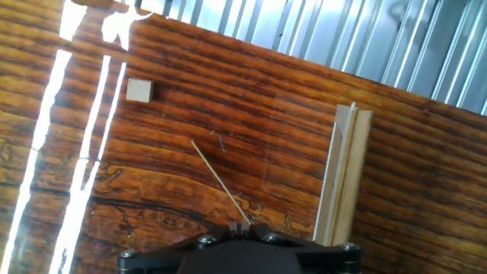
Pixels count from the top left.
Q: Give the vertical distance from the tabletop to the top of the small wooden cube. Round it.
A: It reaches 3 centimeters.
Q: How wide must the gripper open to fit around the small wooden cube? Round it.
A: Maybe 3 centimeters.
